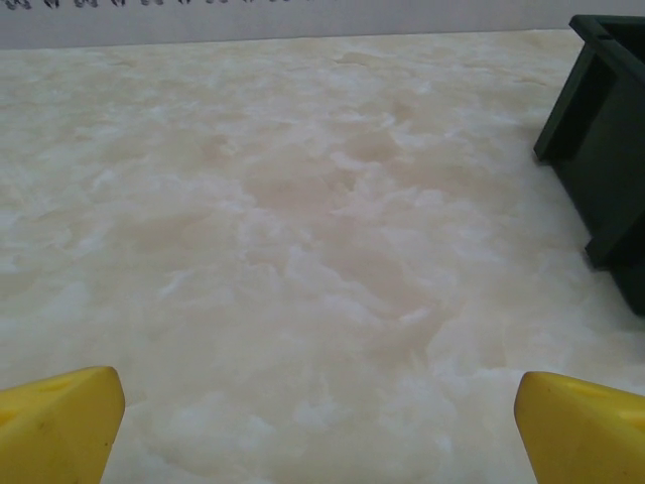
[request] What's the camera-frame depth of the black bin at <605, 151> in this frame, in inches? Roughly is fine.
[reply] 8
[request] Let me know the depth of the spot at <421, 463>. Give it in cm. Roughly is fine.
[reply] 14
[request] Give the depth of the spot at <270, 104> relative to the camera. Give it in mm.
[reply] 315
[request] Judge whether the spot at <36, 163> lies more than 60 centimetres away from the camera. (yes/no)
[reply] No.
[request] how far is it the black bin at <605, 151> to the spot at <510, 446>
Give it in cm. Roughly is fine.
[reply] 16
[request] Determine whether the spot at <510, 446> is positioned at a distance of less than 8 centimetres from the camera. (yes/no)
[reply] No.
